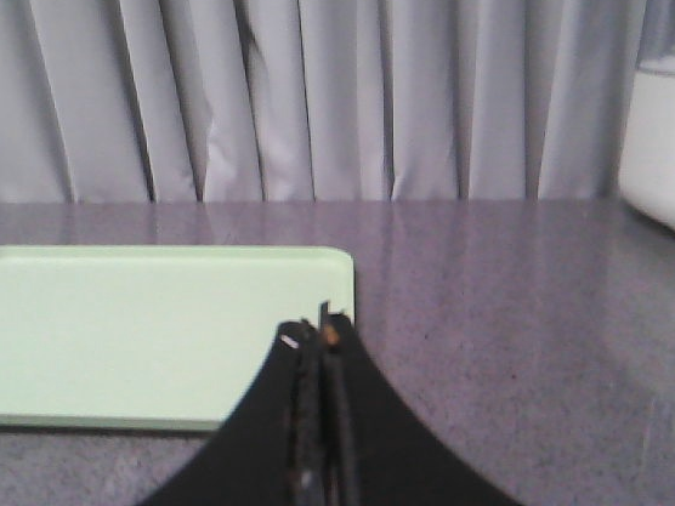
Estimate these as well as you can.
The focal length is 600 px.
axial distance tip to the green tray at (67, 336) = 28.4 cm
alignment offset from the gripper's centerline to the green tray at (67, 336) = left 18.1 cm; down 18.1 cm
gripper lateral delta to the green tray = left 18.1 cm
